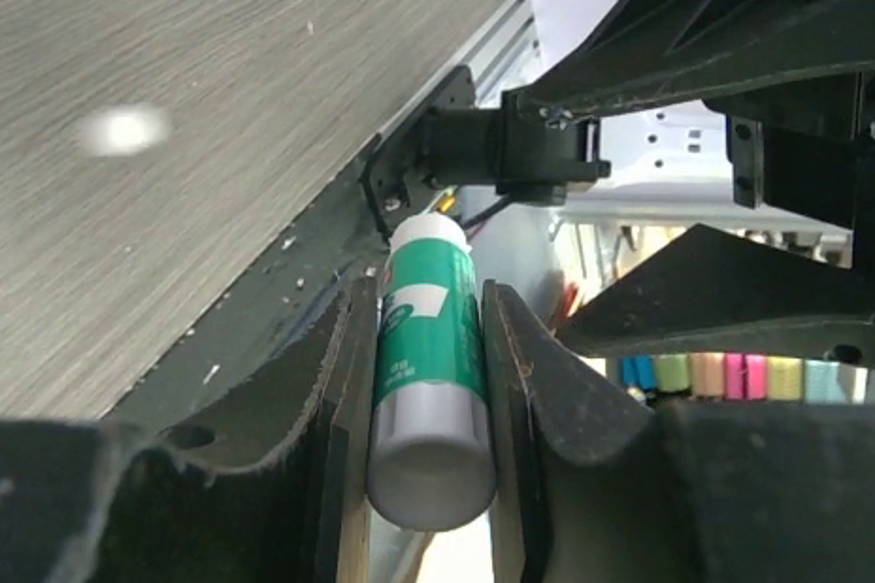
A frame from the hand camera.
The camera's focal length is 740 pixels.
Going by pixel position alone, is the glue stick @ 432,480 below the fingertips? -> yes
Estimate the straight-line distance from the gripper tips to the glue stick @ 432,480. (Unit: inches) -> 2.0
